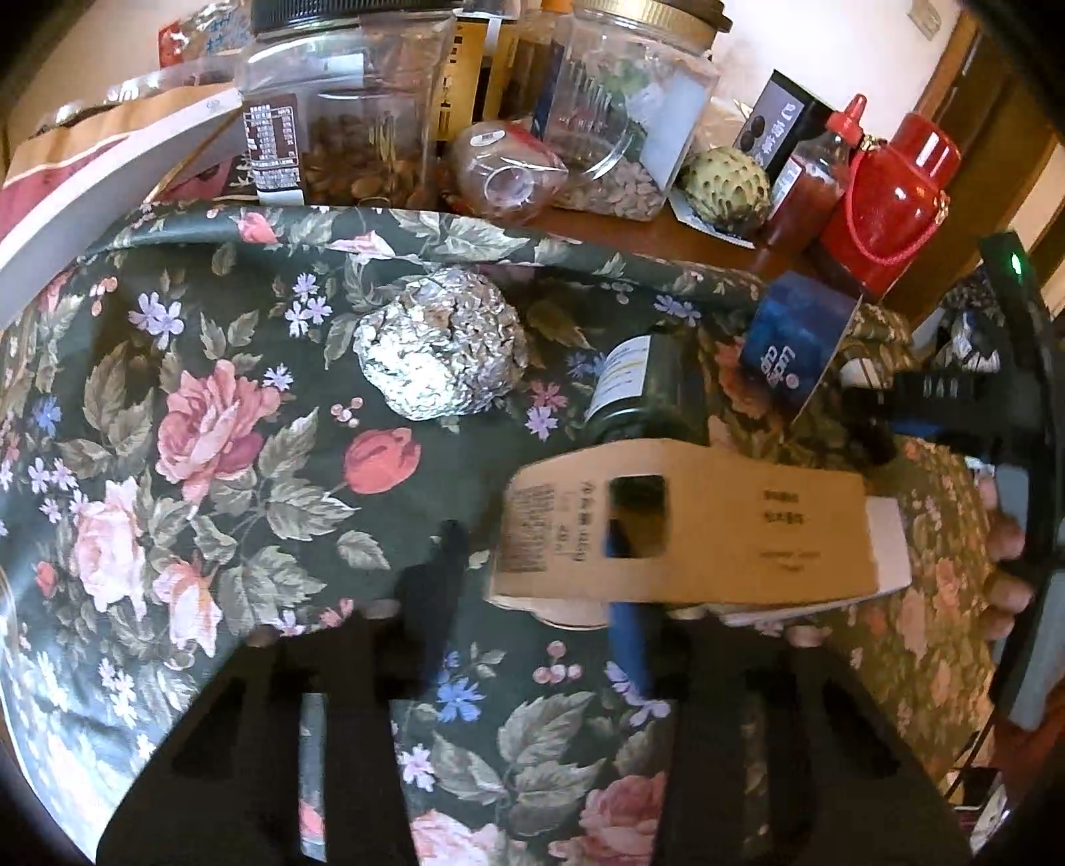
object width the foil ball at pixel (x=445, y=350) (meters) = 0.053
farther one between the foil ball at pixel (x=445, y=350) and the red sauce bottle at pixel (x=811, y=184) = red sauce bottle
